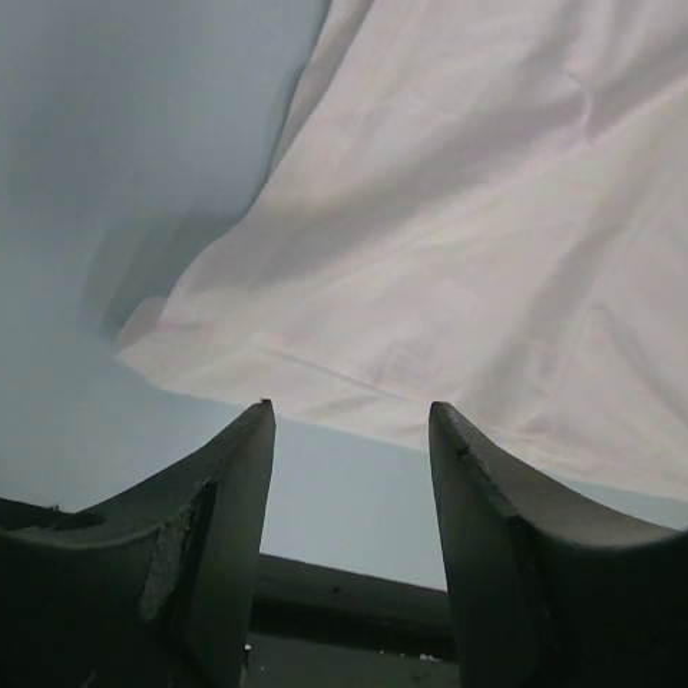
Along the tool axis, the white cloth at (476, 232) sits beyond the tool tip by 12.5 cm.
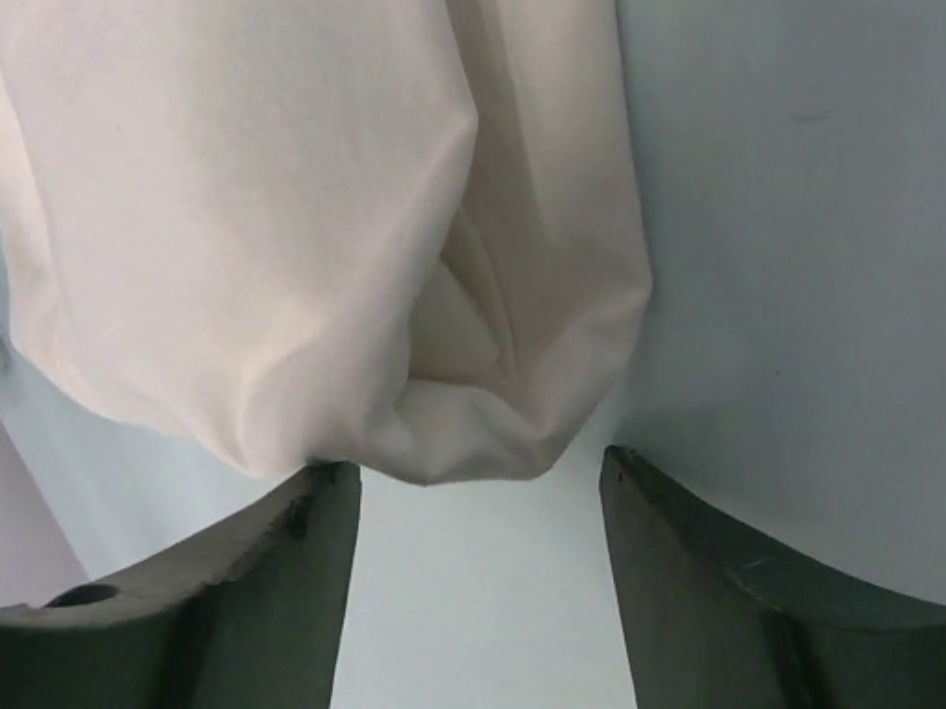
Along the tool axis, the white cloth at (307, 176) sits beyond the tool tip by 2.3 cm.
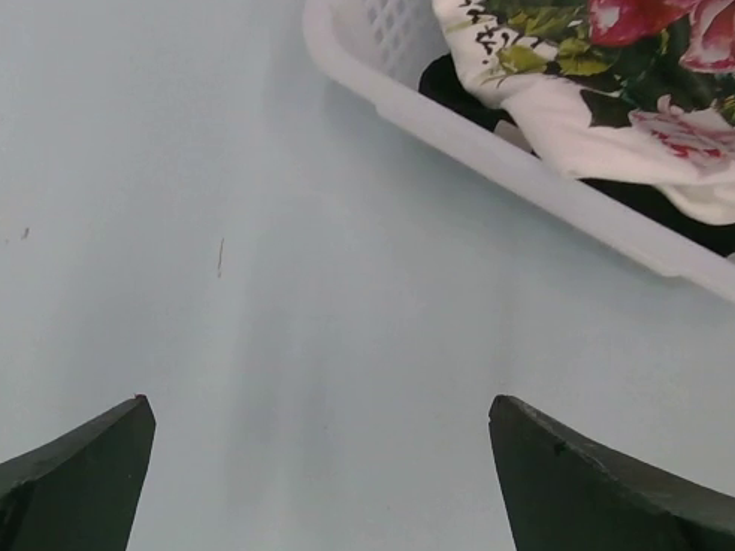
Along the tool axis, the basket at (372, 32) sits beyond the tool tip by 23.4 cm.
